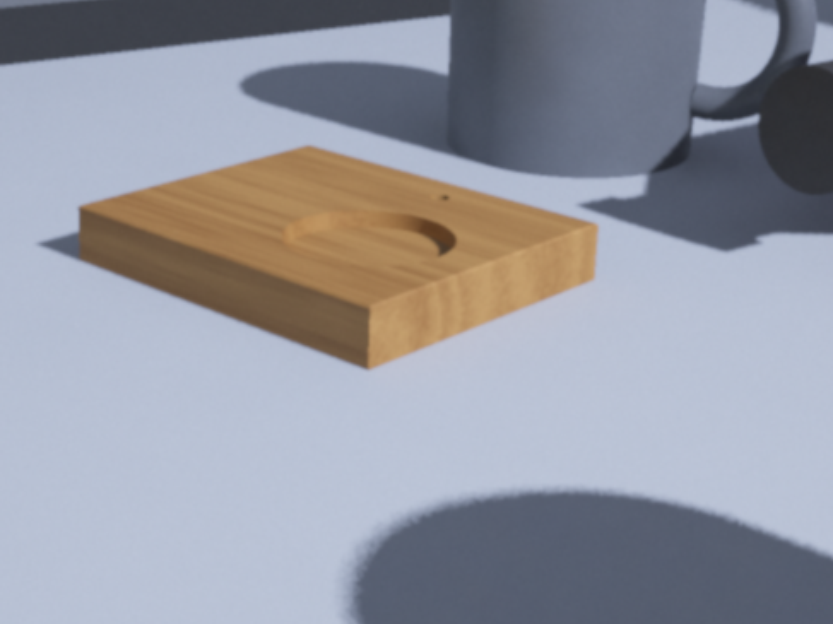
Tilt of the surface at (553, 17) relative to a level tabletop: 90 degrees
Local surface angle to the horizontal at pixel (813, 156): 90 degrees
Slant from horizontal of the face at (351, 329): 90 degrees
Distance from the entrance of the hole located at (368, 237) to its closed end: 0.4 cm
